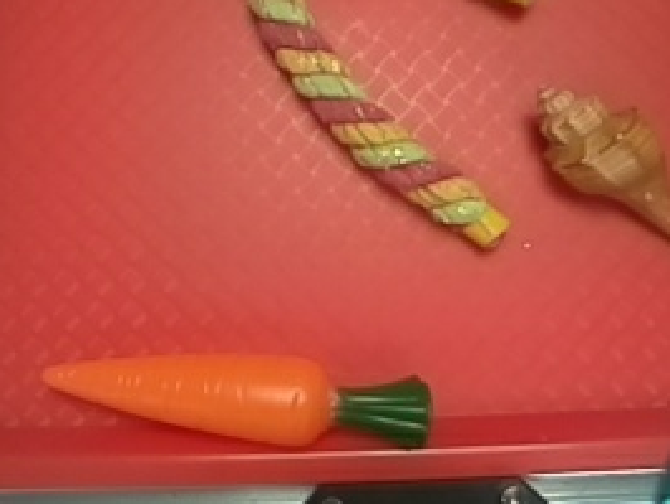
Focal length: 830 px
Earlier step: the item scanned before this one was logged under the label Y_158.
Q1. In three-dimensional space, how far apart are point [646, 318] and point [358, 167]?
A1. About 11 cm, straight-line.

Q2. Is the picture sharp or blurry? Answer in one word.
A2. Blurry

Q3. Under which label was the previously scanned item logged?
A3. Y_158

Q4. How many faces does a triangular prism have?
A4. Five faces

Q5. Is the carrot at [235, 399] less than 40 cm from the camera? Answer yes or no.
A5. yes

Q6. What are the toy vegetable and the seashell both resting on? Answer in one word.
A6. Tray

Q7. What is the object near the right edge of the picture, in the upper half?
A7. It is a brownish spiral seashell.

